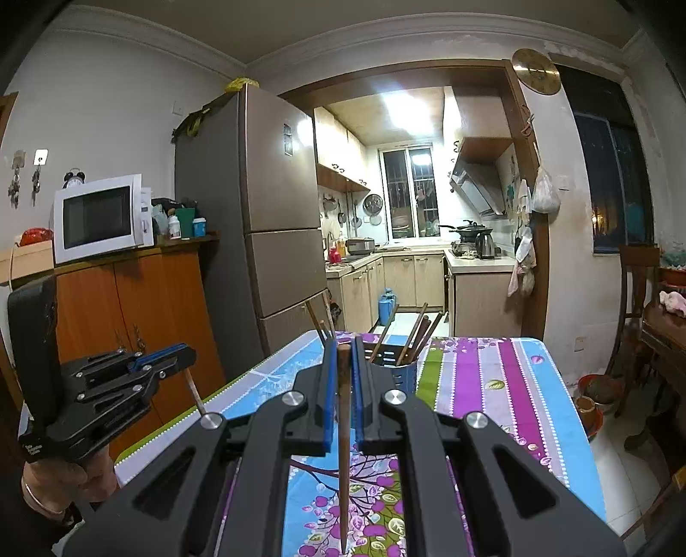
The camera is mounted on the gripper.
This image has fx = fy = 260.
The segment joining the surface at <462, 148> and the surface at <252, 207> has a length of 160.4 cm.
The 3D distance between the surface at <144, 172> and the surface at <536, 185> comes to 209.7 cm.
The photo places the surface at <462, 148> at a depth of 165.5 cm.
